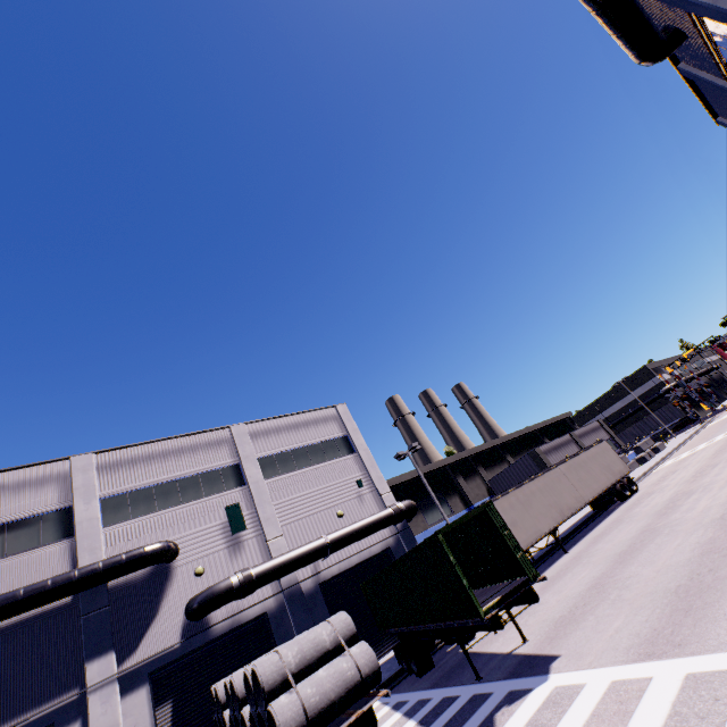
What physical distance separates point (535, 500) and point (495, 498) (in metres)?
2.98

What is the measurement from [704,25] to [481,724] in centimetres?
2164

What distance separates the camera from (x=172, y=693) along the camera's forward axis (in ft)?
49.1

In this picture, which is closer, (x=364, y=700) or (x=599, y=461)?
(x=364, y=700)

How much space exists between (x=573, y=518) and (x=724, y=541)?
2207cm

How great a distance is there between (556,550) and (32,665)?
82.6 feet

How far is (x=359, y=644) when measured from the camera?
840 centimetres

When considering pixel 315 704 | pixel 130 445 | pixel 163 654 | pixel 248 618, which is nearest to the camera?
pixel 315 704

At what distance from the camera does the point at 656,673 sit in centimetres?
620

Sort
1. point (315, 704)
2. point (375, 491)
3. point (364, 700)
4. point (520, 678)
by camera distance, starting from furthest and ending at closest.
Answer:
point (375, 491) > point (520, 678) > point (364, 700) > point (315, 704)

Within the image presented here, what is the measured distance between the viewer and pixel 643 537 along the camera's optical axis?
14.2 m

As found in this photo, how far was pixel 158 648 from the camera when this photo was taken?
15469 millimetres

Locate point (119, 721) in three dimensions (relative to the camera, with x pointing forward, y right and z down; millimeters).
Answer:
(13602, -9117, 13410)

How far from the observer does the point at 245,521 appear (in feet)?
66.1

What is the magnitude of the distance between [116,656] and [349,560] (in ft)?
36.7

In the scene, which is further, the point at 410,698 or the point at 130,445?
the point at 130,445

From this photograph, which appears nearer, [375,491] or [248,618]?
[248,618]

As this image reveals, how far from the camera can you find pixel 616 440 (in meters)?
46.2

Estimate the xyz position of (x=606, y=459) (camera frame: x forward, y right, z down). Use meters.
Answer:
(26.47, 17.66, 6.99)

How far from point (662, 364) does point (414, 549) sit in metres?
74.7

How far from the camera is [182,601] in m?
16.8

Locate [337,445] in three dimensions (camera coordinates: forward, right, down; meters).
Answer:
(26.12, -1.84, 5.92)

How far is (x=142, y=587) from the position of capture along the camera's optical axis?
1653 cm
